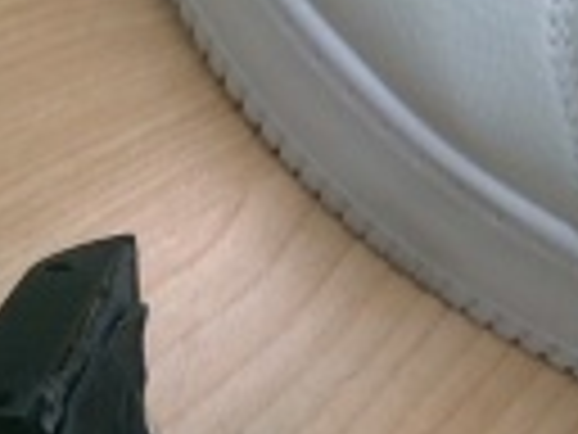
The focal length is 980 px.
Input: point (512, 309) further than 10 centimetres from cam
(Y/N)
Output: Y
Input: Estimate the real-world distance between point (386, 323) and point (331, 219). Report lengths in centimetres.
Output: Roughly 2.1 centimetres
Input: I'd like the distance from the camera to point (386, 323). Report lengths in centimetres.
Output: Roughly 16.4 centimetres
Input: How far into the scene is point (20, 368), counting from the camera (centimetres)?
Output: Roughly 7.7 centimetres
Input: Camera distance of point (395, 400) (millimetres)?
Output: Roughly 157 millimetres
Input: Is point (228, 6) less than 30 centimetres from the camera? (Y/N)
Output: Y
